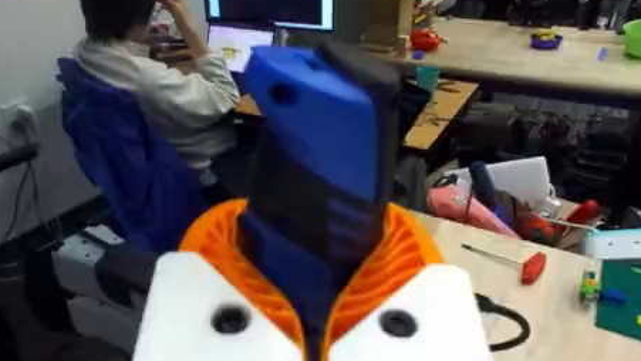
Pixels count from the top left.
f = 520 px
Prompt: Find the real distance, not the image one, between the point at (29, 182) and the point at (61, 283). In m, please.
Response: Roughly 1.996 metres

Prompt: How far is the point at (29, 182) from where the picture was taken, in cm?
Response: Roughly 225.2 centimetres

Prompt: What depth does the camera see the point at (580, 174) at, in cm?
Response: Roughly 249.9 centimetres

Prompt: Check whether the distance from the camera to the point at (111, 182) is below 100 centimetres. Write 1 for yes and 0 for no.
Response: 0

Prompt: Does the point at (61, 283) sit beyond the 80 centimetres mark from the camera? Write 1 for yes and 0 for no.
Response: 0

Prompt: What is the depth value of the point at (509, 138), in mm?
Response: Roughly 2893 millimetres

